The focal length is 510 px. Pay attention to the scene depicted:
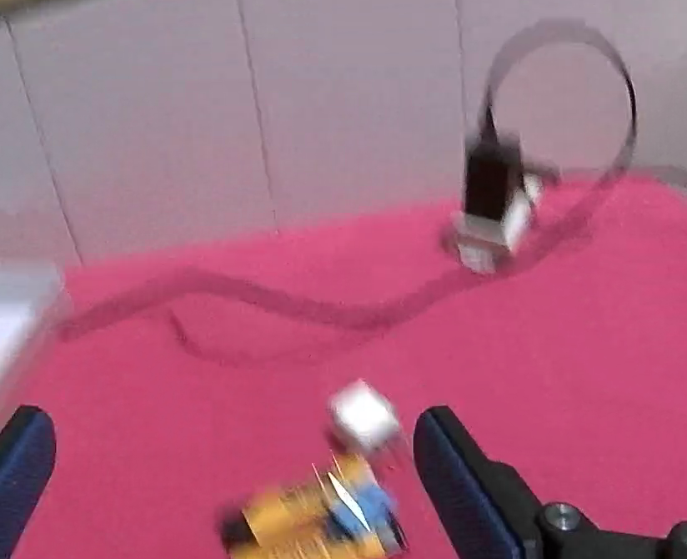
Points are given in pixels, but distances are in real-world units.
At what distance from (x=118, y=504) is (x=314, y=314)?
0.638 feet

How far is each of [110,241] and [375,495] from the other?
35.1 cm

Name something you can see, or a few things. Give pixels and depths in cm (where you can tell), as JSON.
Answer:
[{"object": "yellow circuit board", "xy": [313, 533], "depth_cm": 22.3}, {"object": "cable", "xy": [280, 307]}, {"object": "white cube", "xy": [362, 415], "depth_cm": 26.6}]

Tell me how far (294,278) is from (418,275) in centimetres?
10.1

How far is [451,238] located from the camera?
424 mm

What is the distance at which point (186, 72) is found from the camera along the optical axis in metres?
0.388

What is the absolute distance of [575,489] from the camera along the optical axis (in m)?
0.241

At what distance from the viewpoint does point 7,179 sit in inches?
15.37

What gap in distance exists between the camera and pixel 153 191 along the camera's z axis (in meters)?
0.435

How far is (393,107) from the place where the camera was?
0.446 m

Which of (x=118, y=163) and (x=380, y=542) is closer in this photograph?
(x=380, y=542)

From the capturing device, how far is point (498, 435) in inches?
10.93

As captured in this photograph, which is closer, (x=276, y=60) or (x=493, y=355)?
(x=493, y=355)

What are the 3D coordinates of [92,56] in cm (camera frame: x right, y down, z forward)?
(-20.0, -18.7, 35.9)

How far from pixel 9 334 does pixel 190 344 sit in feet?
0.550

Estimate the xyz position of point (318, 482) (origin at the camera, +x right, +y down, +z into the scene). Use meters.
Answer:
(-0.009, 0.102, 0.247)

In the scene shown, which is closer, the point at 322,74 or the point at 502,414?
the point at 502,414

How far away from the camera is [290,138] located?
440 millimetres
